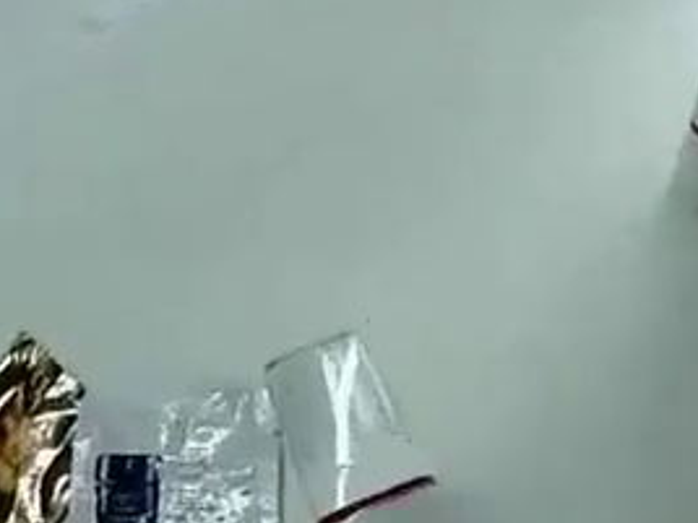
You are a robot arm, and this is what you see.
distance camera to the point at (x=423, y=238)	18 cm
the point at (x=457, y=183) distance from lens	19 cm
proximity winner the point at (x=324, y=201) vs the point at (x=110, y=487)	the point at (x=110, y=487)
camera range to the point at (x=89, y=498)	14 cm
